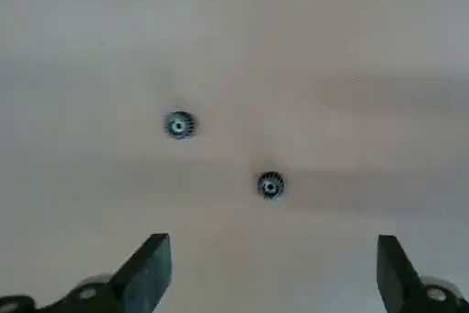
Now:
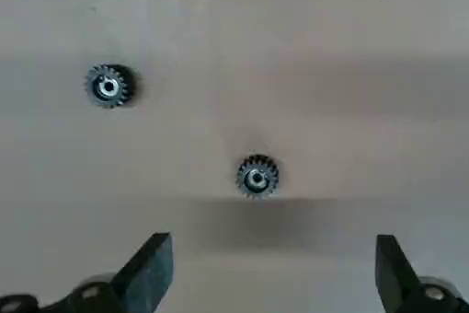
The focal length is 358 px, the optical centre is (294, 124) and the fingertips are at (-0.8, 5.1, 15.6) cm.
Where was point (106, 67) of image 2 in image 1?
[175, 113]
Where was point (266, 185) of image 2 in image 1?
[276, 191]
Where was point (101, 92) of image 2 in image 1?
[174, 129]
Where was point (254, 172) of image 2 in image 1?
[268, 184]
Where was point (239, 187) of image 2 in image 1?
[258, 193]
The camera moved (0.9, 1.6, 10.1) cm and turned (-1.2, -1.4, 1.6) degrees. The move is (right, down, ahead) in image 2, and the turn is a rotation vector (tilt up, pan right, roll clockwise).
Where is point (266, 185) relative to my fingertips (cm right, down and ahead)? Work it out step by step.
Match in image 1: (276, 191)
Lens distortion: small
Without the rotation = (276, 191) rotated by (1.2, 1.4, -1.6) degrees = (287, 184)
Shift in x = 287 − 266 = 21 px
Pixels from centre = 287 − 294 = -7 px
Depth = (focal length × move right − pixels from centre × move ahead) / shift = (358 × 0.9 − (-7) × 10.1) / 21 = (322.2 − (-70.7)) / 21 = 392.9 / 21 = 18.7 cm
Right of the camera = (x − centre x) × depth / focal length = (266 − 294) × 18.7 / 358 = -1.5 cm
Down from the camera = (y − centre y) × depth / focal length = (185 − 124) × 18.7 / 358 = 3.2 cm
Offset = (right, down, depth) − fingertips = (-1.5, 3.2, 18.7) − (-0.8, 5.1, 15.6) = (-0.7, -1.9, 3.1) cm
Between the fingers? no
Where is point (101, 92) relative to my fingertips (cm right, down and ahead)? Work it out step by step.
Match in image 1: (174, 129)
Lens distortion: small
Without the rotation = (174, 129) rotated by (1.2, 1.4, -1.6) degrees = (184, 125)
Shift in x = 184 − 101 = 83 px
Pixels from centre = 184 − 294 = -110 px
Depth = (focal length × move right − pixels from centre × move ahead) / shift = (358 × 0.9 − (-110) × 10.1) / 83 = (322.2 − (-1111)) / 83 = 1433.2 / 83 = 17.3 cm
Right of the camera = (x − centre x) × depth / focal length = (101 − 294) × 17.3 / 358 = -9.3 cm
Down from the camera = (y − centre y) × depth / focal length = (92 − 124) × 17.3 / 358 = -1.5 cm
Offset = (right, down, depth) − fingertips = (-9.3, -1.5, 17.3) − (-0.8, 5.1, 15.6) = (-8.5, -6.6, 1.7) cm
Between the fingers? no
